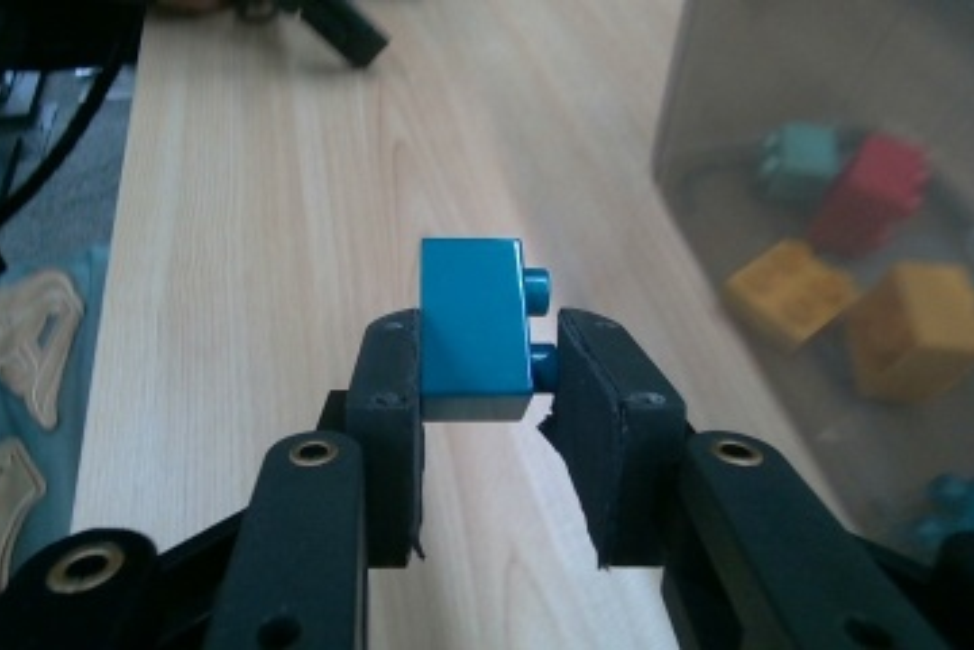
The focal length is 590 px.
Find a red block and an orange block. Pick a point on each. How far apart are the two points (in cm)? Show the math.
Red block: at (872, 201), depth ≈ 13.8 cm
Orange block: at (923, 337), depth ≈ 13.4 cm
Gap in the image plane ≈ 3.3 cm
Depth gap = 13.8 - 13.4 = 0.4 cm
Distance = √(gap in the image plane² + depth gap²) = √(3.3² + 0.4²) = 3.3 cm
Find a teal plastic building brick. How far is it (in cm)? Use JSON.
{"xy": [485, 369], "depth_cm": 9.8}
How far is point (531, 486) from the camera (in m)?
0.180
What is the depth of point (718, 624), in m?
0.065
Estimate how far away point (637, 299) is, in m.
0.219
